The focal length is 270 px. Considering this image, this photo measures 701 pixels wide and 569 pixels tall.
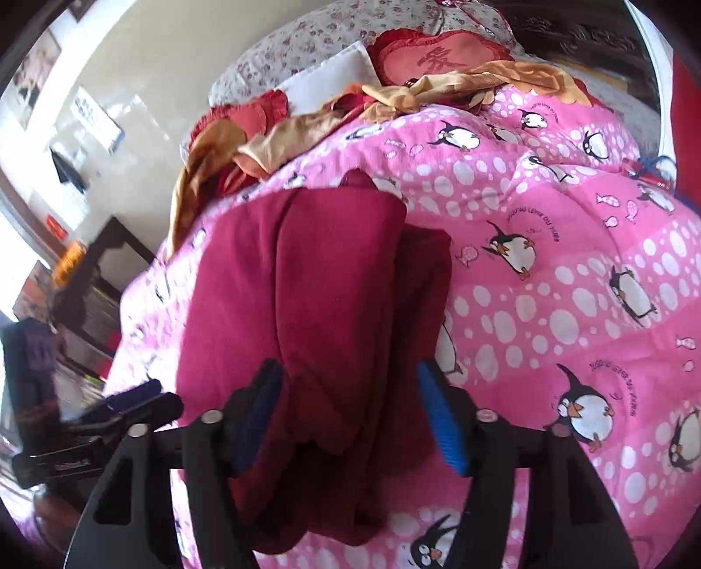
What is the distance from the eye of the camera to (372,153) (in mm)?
259

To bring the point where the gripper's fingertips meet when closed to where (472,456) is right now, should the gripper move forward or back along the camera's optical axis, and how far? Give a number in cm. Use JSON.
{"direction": "back", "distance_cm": 6.8}

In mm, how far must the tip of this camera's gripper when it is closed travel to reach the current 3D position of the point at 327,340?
20

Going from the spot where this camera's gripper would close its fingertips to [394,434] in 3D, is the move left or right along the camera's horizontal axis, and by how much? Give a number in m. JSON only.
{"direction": "right", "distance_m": 0.024}

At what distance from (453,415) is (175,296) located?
0.42m

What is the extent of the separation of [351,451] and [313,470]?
27 mm

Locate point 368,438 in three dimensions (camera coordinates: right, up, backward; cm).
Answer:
(0.9, -7.9, -13.1)

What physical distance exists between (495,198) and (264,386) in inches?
9.09

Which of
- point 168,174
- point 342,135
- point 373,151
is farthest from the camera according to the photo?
point 168,174

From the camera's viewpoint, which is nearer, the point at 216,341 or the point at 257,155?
the point at 216,341

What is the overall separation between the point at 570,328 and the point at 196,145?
1.725 feet

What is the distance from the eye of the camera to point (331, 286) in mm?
146

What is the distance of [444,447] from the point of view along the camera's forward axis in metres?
0.07

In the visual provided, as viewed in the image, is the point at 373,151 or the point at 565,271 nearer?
the point at 565,271

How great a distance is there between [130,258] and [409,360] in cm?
218.1

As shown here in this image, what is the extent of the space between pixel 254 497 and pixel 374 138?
13.30 inches

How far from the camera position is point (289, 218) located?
17.5 centimetres

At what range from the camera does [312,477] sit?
128mm

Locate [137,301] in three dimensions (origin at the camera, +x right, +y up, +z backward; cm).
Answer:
(-43.6, -1.6, -42.1)

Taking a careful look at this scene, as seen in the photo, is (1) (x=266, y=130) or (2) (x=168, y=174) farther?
(2) (x=168, y=174)

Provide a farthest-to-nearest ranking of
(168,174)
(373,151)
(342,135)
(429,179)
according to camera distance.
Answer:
1. (168,174)
2. (342,135)
3. (373,151)
4. (429,179)

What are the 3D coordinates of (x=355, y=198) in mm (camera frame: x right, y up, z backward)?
(2, 61, -164)

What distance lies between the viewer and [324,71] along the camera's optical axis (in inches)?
22.61

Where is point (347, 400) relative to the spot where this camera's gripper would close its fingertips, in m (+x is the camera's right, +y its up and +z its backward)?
(-0.003, -0.017, 0.002)

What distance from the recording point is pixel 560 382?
4.65 inches

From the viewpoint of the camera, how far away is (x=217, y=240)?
210mm

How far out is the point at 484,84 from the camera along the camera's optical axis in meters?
0.30
